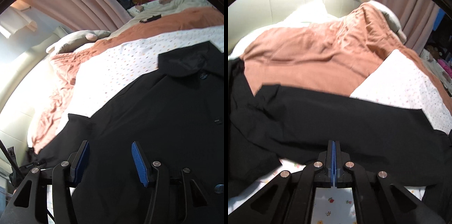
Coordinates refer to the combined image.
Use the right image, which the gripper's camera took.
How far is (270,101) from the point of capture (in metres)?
0.133

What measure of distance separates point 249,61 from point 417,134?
0.458 metres

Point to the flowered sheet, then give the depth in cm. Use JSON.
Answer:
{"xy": [405, 82], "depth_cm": 33.6}

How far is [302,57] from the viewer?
9.43 inches

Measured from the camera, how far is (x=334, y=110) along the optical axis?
6.25 inches

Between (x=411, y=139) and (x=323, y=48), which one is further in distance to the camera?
(x=323, y=48)

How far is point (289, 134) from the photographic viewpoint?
11.5cm

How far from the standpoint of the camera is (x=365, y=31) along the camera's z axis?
1.230ft

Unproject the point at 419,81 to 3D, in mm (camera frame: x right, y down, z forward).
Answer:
(358, -136, 360)

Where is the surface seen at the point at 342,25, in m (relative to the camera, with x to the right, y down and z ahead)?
(0.022, -0.438, 0.408)

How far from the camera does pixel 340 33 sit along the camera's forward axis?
15.73 inches

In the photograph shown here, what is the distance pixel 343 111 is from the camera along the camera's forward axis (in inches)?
6.43

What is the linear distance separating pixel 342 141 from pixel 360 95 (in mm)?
124

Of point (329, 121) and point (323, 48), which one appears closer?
point (329, 121)

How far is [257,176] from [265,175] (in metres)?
0.013

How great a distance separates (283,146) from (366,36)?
0.507m

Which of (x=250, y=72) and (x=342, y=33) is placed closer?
(x=250, y=72)

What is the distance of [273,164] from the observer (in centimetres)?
9.1
